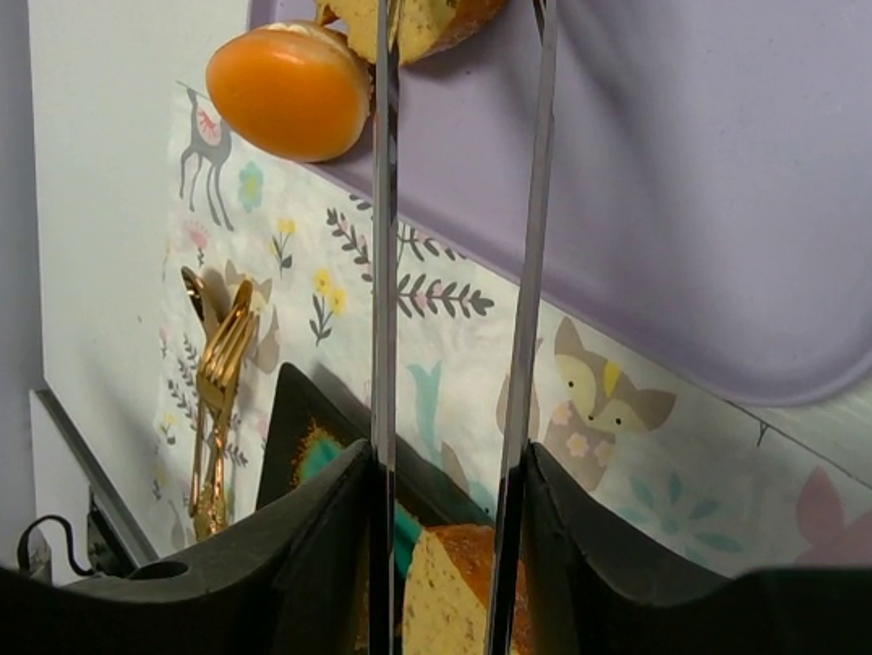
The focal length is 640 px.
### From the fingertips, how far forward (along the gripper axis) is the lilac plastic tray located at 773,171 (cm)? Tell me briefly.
Estimated 7.1 centimeters.

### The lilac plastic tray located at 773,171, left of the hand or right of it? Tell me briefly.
Right, I think.

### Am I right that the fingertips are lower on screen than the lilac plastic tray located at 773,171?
Yes.

